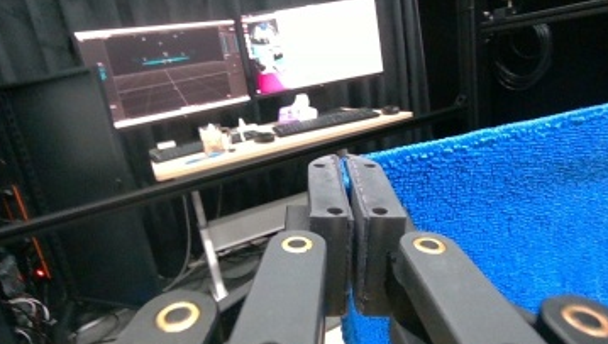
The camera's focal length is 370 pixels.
How far does point <275, 83> lie from the point of view of this shot?
164 cm
Give the depth of point <261, 92> relative to the camera.
164 cm
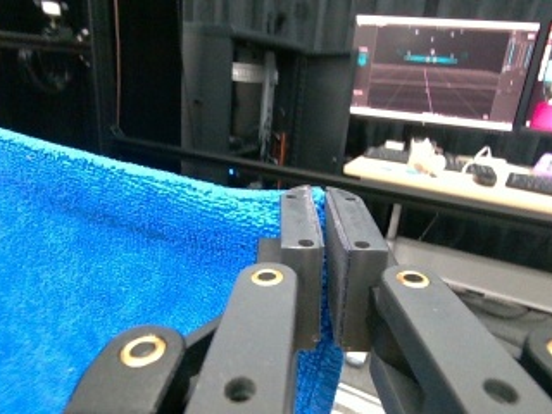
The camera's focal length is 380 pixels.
How far does point <28, 130> lie from the point of view of this shot?
127 cm
Give the depth of point <440, 90> relative to the camera.
133 cm
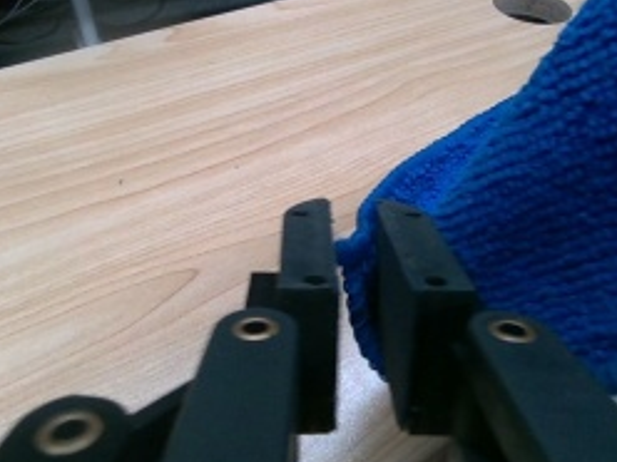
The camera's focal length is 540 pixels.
How far does point <282, 353> lie from the point of view of this shot?
7 cm
Give the depth of point <307, 187> relative to the camera.
23 cm
